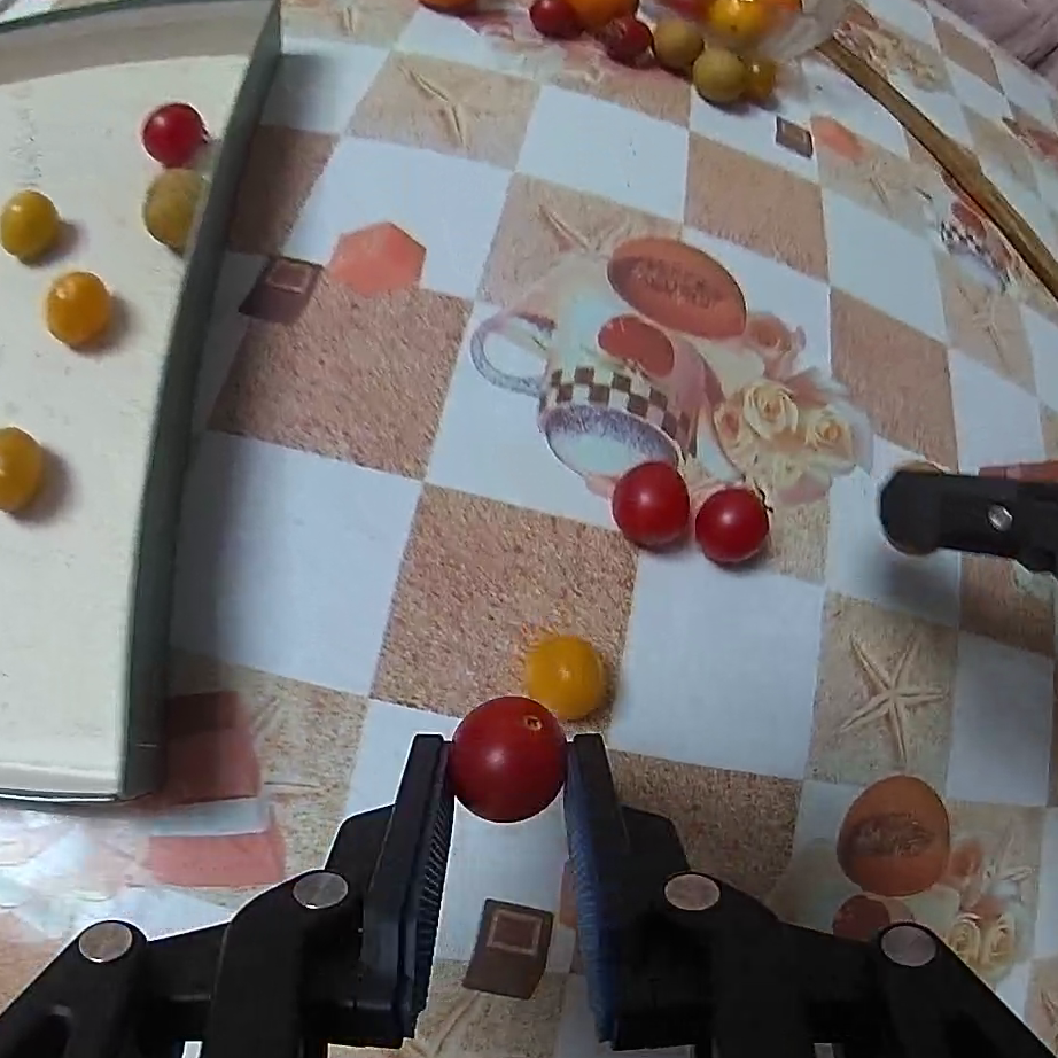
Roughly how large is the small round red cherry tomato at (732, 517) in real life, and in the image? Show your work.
Real size ≈ 2.2 cm
Edges: (732, 488), (732, 565)
Size in pixels = 565 - 488 = 77 px
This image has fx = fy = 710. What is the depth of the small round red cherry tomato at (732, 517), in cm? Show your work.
Depth = focal length * real size / size in pixels = 710 * 2.2 / 77 = 20.3 cm
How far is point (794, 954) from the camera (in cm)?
6.2
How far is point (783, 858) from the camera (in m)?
0.193
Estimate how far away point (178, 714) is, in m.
0.172
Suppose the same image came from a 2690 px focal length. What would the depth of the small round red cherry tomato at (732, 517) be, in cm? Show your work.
Depth = focal length * real size / size in pixels = 2690 * 2.2 / 77 = 76.9 cm
